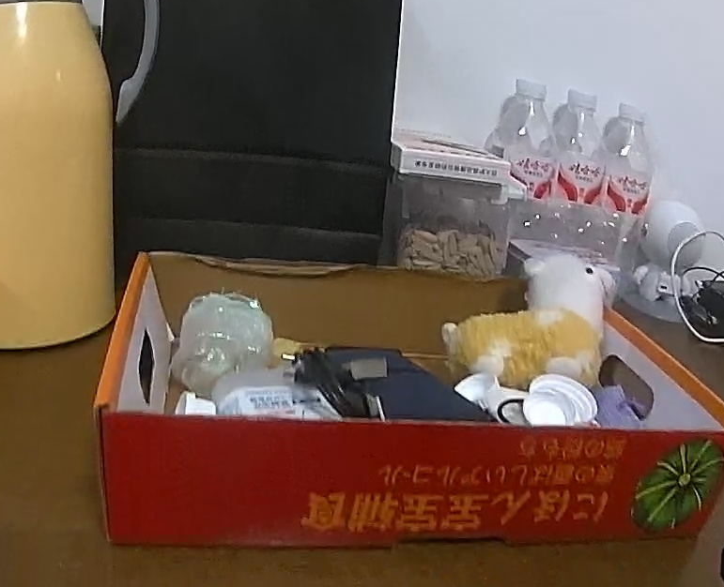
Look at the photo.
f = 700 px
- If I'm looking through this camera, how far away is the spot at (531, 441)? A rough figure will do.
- 12 inches
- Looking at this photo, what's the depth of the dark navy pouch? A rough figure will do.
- 15 inches
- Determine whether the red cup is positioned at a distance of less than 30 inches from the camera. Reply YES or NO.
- No red cup in view, so I can't say.
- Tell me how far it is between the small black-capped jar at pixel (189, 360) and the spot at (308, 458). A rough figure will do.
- I'd need a view that shows the small black-capped jar, and this one doesn't.
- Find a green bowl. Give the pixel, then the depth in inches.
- I can't spot any green bowl.
